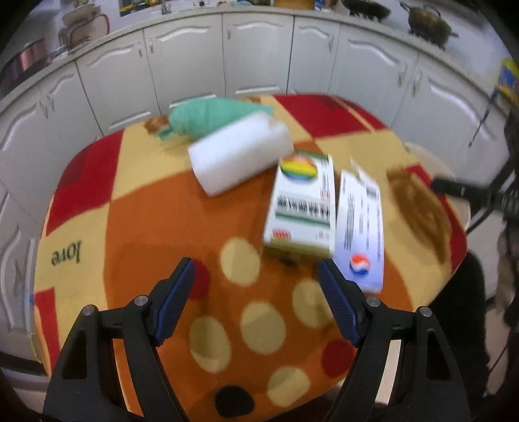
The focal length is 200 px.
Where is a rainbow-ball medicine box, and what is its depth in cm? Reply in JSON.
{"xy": [300, 224], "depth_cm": 13.7}
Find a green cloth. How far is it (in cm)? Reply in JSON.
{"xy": [199, 117], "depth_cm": 19.7}
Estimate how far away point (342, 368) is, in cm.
9.8
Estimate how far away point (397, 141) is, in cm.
26.2
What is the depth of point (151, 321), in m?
0.064
